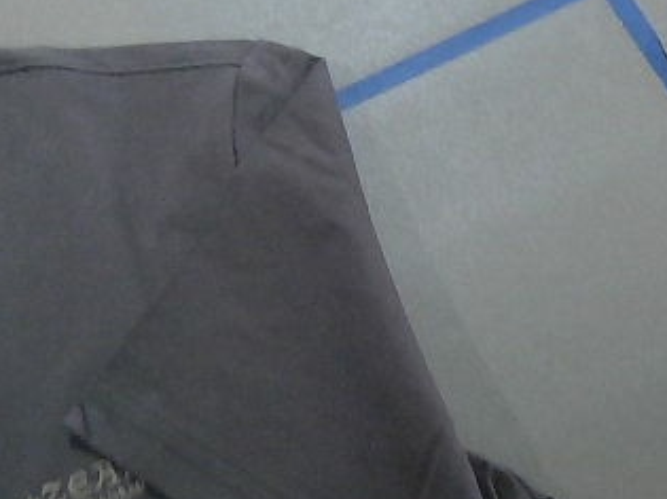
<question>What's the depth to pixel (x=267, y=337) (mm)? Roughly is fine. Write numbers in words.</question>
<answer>Three hundred eighty millimetres</answer>
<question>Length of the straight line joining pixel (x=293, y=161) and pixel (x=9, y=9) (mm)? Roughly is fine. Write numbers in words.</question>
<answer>One hundred fifty-eight millimetres</answer>
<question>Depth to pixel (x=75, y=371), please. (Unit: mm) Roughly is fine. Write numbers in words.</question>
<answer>Three hundred eighty-six millimetres</answer>
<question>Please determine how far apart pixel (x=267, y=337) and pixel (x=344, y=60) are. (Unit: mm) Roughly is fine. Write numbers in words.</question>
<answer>One hundred twenty-seven millimetres</answer>
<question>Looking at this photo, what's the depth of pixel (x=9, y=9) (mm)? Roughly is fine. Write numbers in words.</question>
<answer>Four hundred sixty millimetres</answer>
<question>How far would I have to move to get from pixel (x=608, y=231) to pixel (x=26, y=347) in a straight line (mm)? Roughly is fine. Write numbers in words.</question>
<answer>Two hundred thirty-three millimetres</answer>
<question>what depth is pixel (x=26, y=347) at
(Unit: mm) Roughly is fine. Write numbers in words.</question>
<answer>Three hundred ninety-four millimetres</answer>
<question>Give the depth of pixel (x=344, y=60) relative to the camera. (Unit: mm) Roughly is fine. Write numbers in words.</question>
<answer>Four hundred twenty-four millimetres</answer>
